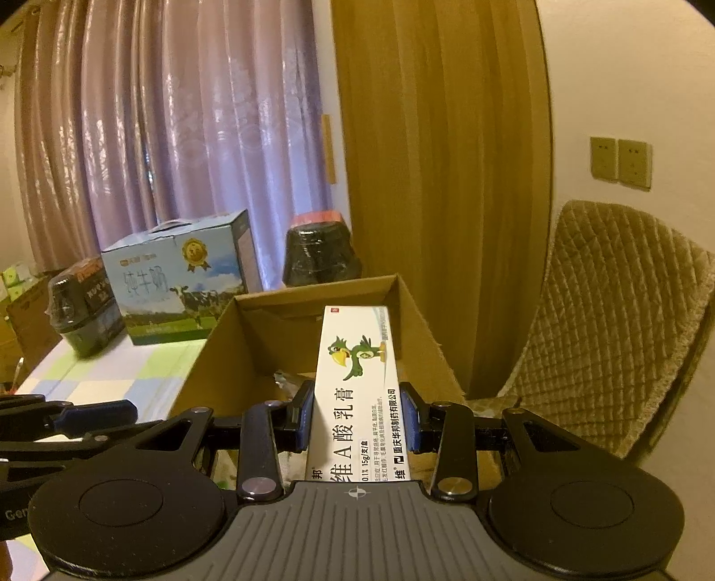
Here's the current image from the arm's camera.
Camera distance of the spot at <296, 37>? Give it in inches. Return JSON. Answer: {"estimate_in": 42.0}
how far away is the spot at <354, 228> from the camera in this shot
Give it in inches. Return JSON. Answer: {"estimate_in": 26.9}
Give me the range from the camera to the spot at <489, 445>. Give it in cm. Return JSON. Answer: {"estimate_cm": 8.5}
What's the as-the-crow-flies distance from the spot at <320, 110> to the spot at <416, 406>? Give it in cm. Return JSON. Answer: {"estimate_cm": 142.6}
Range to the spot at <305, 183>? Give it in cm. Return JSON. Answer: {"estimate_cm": 135.0}
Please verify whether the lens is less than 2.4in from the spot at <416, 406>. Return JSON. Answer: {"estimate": false}
